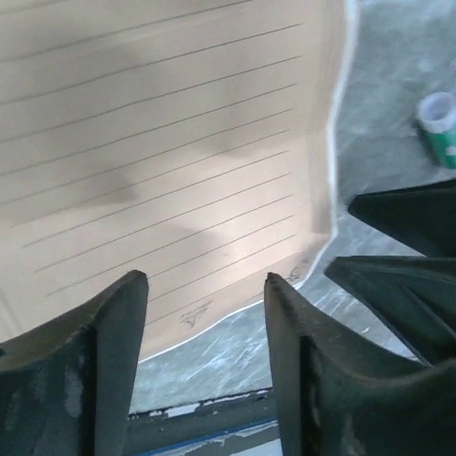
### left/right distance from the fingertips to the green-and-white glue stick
5.0in to the right

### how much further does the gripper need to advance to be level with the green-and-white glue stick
around 4.5in

